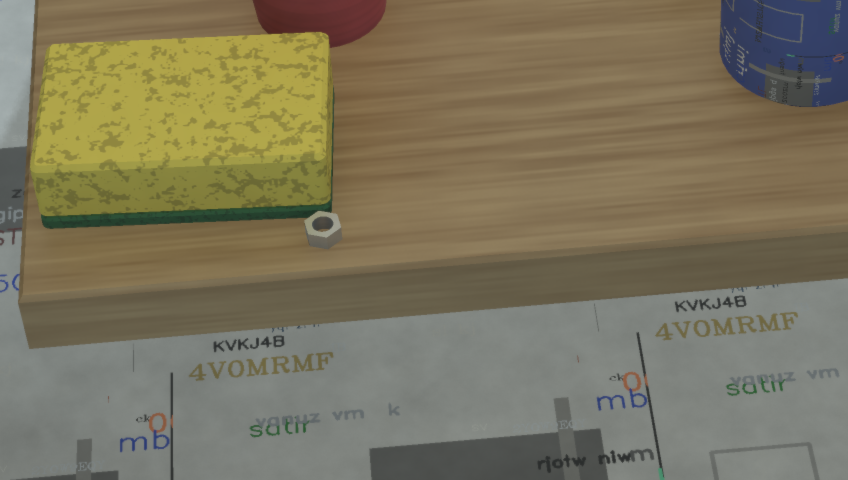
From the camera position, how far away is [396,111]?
1.012 meters

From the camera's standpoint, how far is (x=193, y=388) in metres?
2.046

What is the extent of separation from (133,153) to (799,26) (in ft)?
0.844

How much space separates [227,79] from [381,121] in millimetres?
67

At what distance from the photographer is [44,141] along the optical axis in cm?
96.2

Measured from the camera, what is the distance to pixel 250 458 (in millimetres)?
1992

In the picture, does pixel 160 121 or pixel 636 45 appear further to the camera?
pixel 636 45

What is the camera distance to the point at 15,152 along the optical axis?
2249 mm

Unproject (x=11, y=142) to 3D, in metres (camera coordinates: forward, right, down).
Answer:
(2.258, -0.367, -0.087)

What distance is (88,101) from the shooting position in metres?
0.976

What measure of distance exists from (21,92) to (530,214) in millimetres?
1401

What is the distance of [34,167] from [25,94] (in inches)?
53.90

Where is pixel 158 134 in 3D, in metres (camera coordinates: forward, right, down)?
(0.962, -0.101, -0.040)

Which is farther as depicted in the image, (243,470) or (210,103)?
(243,470)

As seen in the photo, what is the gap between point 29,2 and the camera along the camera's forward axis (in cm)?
239.1

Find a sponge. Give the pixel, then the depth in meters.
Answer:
[184, 131], 0.962 meters

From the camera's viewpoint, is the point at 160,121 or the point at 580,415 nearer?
the point at 160,121

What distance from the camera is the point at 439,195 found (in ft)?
3.209
